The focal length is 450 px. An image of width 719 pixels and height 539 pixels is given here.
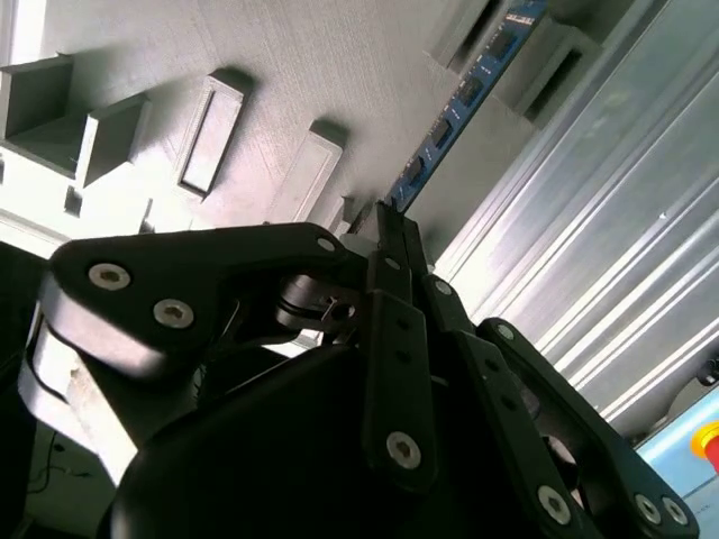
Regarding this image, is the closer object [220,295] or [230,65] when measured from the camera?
[220,295]

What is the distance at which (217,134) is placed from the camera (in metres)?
0.197

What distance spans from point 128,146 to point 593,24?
209 mm

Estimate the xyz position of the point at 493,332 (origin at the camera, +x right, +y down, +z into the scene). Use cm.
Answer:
(3.7, 1.8, 12.2)

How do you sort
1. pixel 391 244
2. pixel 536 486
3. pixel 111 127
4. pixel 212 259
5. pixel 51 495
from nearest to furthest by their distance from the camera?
pixel 536 486 < pixel 212 259 < pixel 391 244 < pixel 111 127 < pixel 51 495

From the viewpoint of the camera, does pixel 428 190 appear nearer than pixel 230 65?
No

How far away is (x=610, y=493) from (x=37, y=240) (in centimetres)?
28.9

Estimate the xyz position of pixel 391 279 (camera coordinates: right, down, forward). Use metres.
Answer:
(0.009, 0.003, 0.116)

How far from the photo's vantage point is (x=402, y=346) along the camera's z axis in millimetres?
90

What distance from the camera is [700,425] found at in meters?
0.253

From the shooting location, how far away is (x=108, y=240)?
0.266 ft

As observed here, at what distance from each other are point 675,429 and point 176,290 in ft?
0.985

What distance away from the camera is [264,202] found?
0.736 feet

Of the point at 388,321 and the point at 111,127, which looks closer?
the point at 388,321

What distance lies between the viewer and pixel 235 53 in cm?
18.7

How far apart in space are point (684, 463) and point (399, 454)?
295mm

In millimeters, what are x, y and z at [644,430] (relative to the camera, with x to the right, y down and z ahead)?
(201, 116, 309)

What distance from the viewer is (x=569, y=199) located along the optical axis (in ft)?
0.730

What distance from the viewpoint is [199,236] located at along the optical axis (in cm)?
9.5

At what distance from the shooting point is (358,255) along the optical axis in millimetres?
128

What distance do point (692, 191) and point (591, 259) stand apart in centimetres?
5.6

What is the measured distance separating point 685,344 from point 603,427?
0.716 ft

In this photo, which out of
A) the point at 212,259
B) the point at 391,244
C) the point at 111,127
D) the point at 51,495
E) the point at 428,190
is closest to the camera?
the point at 212,259
